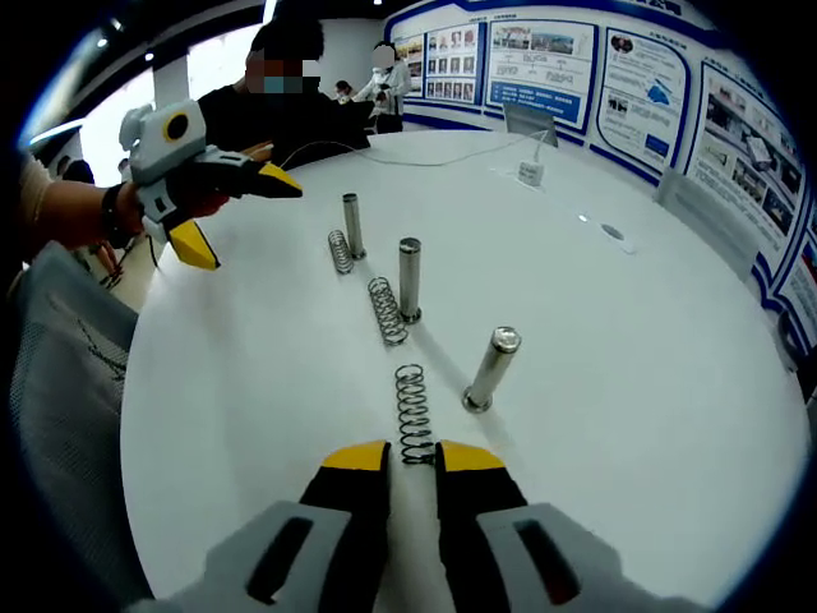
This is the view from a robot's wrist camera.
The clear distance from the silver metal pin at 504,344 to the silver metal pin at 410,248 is 2.3 inches.
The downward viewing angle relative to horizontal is 46°.
